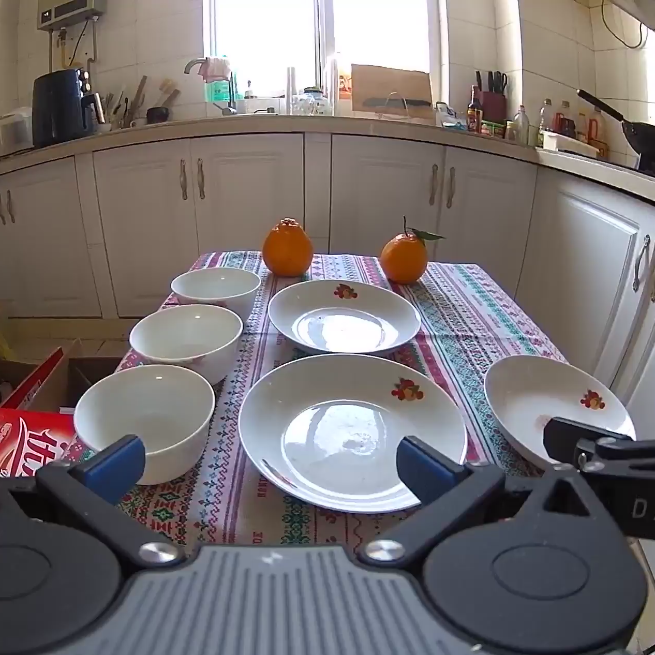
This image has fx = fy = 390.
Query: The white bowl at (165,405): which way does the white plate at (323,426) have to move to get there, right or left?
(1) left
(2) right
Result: (1) left
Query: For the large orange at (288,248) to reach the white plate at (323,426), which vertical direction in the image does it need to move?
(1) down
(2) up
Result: (1) down
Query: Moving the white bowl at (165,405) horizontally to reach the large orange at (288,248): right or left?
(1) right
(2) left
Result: (1) right
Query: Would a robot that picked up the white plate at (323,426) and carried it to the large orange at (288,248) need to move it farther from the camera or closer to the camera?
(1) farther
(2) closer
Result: (1) farther
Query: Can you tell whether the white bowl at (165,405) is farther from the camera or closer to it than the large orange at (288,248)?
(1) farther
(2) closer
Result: (2) closer
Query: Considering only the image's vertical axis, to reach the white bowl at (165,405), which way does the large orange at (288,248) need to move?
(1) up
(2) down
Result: (2) down
